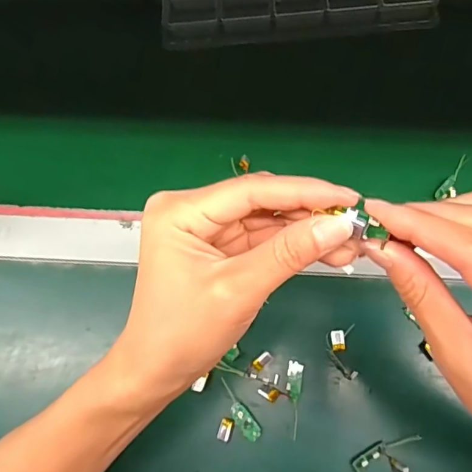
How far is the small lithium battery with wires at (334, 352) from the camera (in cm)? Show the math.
Opposite edges: (349, 326), (353, 380)
Actual size ≈ 4.2 cm
Size in the image = √((353 − 349)² + (380 − 326)²) = 54 px
Focal length ≈ 450 px
Distance = focal length × actual size ÷ size in the image = 450 × 4.2 ÷ 54 = 35.0 cm
